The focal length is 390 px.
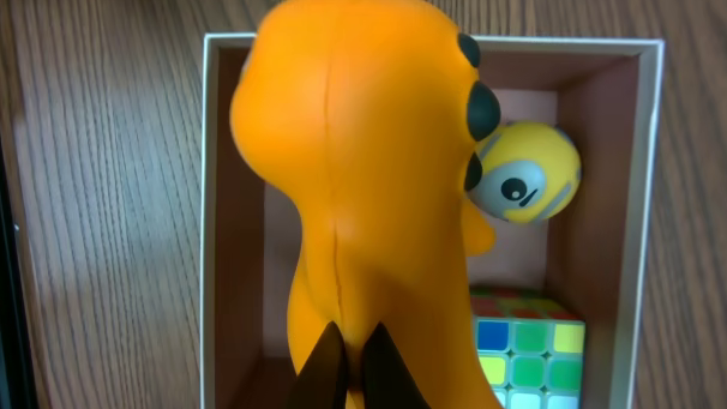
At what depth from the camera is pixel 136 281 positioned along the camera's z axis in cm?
27.0

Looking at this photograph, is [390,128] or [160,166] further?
[160,166]

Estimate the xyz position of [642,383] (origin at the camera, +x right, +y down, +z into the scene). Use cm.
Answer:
(18.5, 11.8, 26.2)

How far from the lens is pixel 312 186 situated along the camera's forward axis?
3.24 inches

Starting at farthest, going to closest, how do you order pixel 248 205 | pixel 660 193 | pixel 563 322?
pixel 660 193, pixel 248 205, pixel 563 322

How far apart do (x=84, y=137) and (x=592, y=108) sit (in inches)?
12.64

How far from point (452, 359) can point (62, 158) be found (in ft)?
0.973

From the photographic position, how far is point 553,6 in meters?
0.247

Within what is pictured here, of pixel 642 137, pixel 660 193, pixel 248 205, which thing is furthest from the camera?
pixel 660 193

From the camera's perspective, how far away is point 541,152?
0.198 m

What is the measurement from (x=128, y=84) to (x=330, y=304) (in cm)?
25.6

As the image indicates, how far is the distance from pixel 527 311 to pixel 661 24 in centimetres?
19.8

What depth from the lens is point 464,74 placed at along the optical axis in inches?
3.42

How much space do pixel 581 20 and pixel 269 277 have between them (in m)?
0.262

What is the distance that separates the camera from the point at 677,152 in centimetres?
25.1

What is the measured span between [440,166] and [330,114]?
2.7 centimetres

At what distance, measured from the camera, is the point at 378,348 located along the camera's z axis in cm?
7.7

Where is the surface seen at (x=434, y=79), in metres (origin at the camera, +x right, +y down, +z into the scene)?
(0.015, -0.026, 0.082)

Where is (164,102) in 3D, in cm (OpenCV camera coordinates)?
(-13.6, -7.0, 26.1)

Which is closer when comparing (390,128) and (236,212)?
(390,128)

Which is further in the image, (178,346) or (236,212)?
(178,346)

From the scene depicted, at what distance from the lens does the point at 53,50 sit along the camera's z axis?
262 millimetres

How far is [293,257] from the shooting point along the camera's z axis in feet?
0.865
